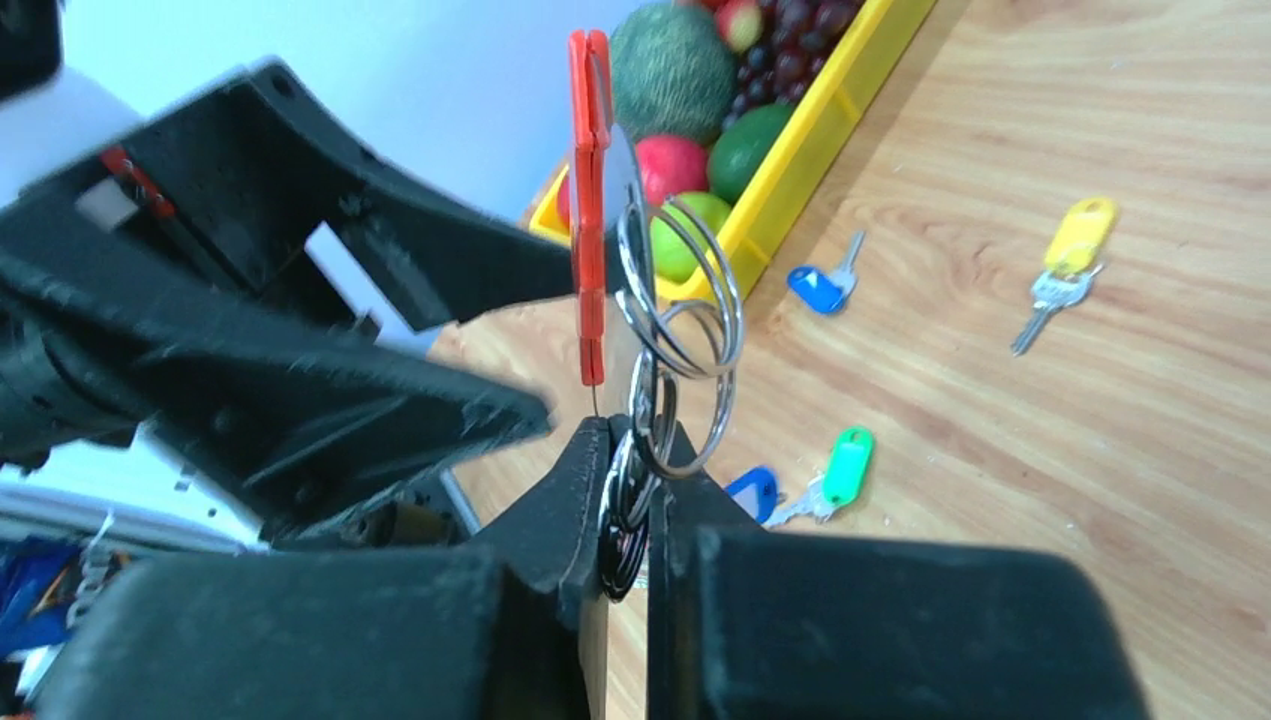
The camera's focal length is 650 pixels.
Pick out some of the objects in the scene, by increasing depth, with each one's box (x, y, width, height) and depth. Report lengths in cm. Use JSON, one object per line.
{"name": "key with yellow tag", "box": [1012, 198, 108, 158], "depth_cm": 33.3}
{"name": "key with green tag", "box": [821, 428, 53, 80], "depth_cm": 36.2}
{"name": "key with blue tag", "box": [725, 466, 54, 58], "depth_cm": 39.5}
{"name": "key with blue tag", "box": [787, 230, 78, 85], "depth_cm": 42.3}
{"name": "dark purple grape bunch", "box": [724, 0, 136, 129], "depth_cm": 44.6}
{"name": "green apple", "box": [650, 192, 81, 92], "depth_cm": 44.8}
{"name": "yellow plastic tray", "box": [529, 0, 406, 302], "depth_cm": 44.9}
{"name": "green avocado", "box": [707, 105, 87, 99], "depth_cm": 45.5}
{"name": "red apple", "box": [636, 135, 73, 72], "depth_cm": 48.9}
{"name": "green melon", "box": [610, 3, 126, 141], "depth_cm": 49.8}

